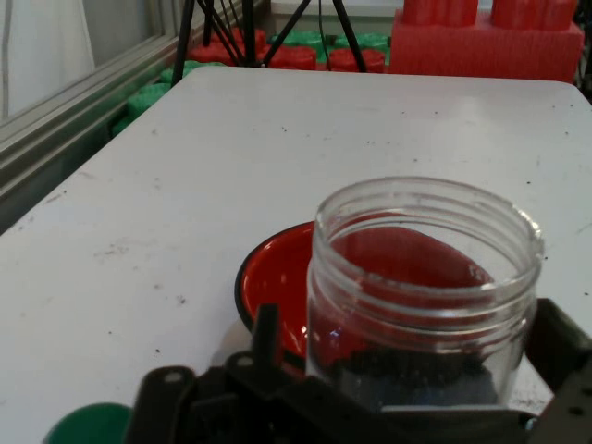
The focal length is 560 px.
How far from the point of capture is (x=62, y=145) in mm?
795

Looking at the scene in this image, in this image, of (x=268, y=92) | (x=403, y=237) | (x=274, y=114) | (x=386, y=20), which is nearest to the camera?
(x=403, y=237)

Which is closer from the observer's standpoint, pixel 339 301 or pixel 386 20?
pixel 339 301

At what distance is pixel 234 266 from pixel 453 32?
25.85 inches

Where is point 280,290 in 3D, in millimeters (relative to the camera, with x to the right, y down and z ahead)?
(-10, 46, 373)

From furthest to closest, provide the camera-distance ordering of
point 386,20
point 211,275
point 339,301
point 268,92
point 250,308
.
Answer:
point 386,20
point 268,92
point 211,275
point 250,308
point 339,301

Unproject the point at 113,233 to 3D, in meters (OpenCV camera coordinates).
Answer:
(-0.159, 0.009, 0.491)

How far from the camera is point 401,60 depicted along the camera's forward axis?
3.122 feet

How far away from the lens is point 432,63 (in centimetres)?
94.5

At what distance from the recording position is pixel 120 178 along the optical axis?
0.58 meters

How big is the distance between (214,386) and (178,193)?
43.8 cm

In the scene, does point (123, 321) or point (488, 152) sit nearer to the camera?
point (123, 321)

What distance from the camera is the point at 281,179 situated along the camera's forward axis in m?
0.58

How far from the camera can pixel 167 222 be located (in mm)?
509

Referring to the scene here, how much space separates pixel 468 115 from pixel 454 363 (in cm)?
65.7

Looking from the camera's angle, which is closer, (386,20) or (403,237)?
(403,237)

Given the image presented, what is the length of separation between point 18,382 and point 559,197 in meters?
0.49

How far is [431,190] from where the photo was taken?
0.18m

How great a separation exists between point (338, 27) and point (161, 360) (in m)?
1.21

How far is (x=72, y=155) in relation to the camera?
84.3 centimetres

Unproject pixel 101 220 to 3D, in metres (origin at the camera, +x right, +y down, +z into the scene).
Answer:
(-0.176, -0.002, 0.511)

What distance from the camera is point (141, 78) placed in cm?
103.0

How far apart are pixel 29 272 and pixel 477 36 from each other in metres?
0.77
